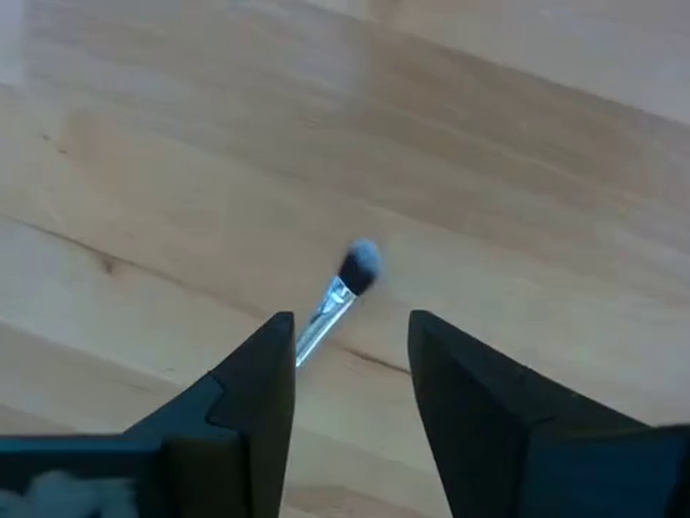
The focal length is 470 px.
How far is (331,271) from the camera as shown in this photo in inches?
5.68

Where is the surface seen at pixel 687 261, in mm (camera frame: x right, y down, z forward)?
(91, 1, 128)

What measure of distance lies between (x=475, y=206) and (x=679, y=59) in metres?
0.054

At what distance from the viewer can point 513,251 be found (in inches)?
5.26

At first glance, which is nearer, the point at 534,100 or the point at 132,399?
the point at 534,100

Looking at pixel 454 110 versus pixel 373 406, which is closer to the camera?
pixel 454 110

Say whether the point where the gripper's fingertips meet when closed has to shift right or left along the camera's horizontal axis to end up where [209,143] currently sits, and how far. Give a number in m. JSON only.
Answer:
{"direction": "left", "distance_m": 0.042}

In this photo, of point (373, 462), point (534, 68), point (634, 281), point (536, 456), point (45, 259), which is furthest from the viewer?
point (373, 462)

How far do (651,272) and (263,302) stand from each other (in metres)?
0.113

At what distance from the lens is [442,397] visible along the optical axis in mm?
87

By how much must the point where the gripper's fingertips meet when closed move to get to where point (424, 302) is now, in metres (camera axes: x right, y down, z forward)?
(0.020, -0.004, 0.035)

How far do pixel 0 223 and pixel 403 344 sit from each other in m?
0.143

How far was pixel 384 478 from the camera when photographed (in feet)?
0.598

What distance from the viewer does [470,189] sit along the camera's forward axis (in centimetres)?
12.7

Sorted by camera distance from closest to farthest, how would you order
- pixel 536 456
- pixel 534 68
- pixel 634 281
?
pixel 536 456 < pixel 534 68 < pixel 634 281

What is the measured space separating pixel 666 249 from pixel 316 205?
0.094m

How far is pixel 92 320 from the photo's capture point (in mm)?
167

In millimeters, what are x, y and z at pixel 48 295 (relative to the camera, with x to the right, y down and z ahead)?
(-109, 14, 165)

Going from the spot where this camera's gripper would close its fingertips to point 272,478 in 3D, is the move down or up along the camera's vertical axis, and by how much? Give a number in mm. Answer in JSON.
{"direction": "down", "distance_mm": 18}

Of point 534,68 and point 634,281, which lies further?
point 634,281

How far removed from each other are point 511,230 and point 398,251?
0.102ft

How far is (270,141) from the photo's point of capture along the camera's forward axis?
0.129 meters

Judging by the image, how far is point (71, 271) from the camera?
15.8 cm

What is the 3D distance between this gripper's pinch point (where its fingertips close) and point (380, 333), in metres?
0.044

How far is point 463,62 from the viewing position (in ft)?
0.373

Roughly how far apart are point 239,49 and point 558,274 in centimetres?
10.6

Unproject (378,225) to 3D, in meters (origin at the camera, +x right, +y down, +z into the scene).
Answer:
(0.009, -0.010, 0.136)
